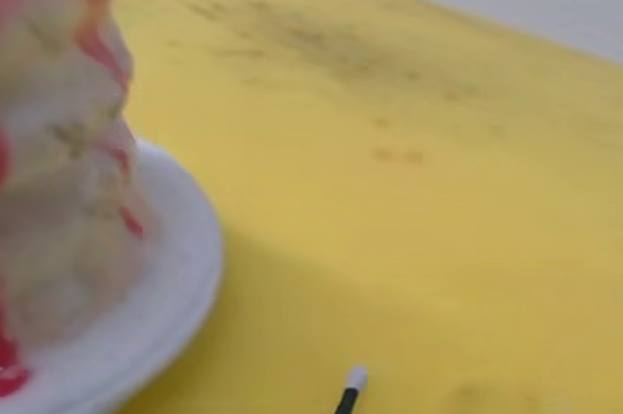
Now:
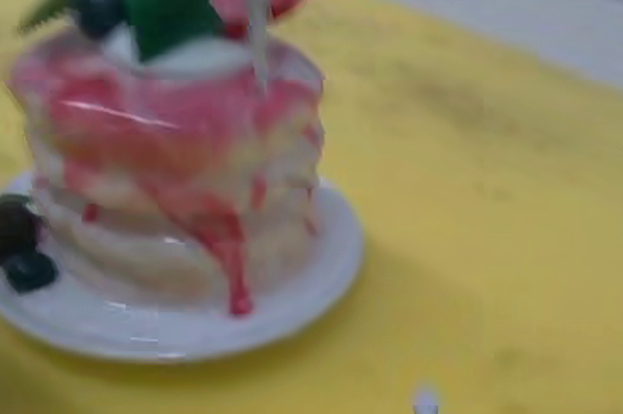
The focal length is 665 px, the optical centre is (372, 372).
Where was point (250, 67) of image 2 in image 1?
out of view
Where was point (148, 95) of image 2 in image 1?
out of view
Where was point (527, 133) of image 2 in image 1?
[427, 81]
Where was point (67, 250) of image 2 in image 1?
out of view
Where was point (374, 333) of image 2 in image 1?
[260, 383]
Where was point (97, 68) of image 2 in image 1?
out of view
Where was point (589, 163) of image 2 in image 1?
[512, 113]
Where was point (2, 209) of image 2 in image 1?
out of view
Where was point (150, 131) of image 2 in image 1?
out of view
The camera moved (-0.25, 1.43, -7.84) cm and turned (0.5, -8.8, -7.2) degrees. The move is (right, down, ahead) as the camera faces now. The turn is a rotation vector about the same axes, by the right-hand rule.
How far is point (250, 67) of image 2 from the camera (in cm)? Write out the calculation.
Same point in image 1: out of view, so can't triangulate
Depth ≈ 16.4 cm
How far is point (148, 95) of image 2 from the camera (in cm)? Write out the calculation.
Same point in image 1: out of view, so can't triangulate
Depth ≈ 15.6 cm
